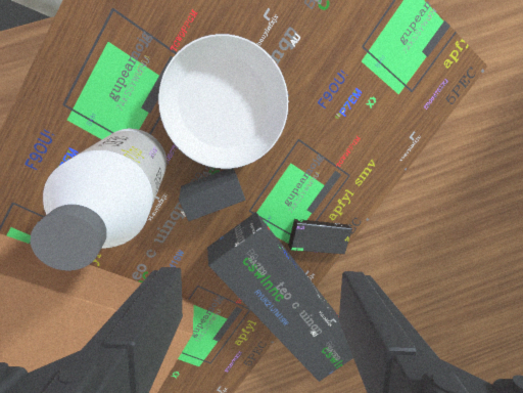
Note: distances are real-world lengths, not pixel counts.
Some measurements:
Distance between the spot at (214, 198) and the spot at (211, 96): 9.4 cm
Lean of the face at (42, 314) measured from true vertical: 90°
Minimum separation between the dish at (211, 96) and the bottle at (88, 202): 1.6 cm
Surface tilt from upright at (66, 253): 90°
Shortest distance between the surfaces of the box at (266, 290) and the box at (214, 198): 3.4 cm
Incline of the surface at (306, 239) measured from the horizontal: 0°
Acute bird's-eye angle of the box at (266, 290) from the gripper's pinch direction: 54°
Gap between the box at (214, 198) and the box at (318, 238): 7.3 cm
